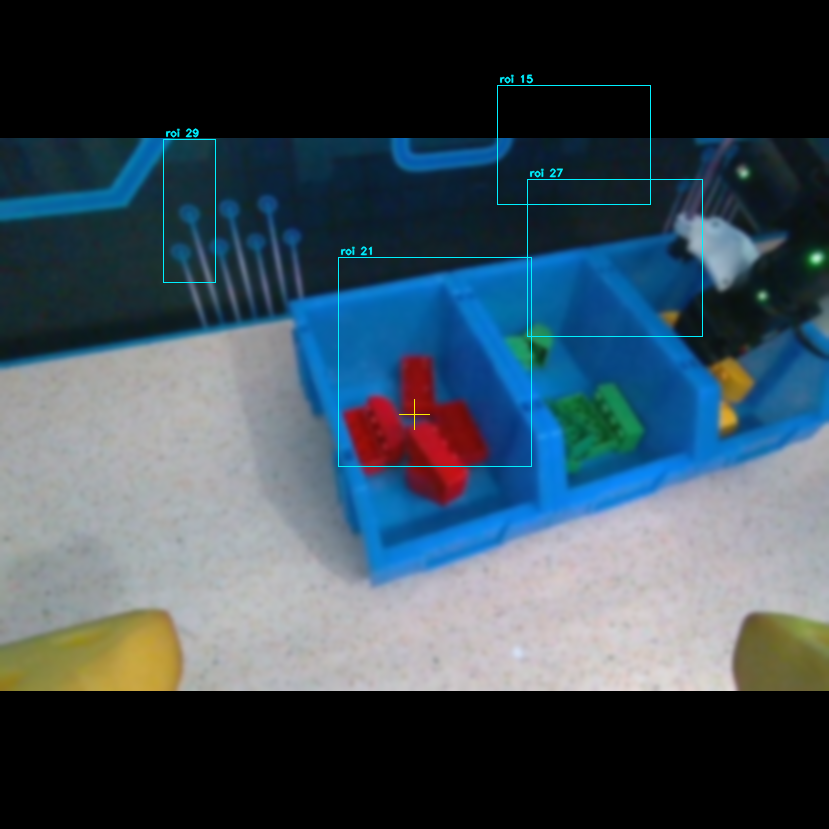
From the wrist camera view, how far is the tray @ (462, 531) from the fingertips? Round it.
Approx. 0.34 m
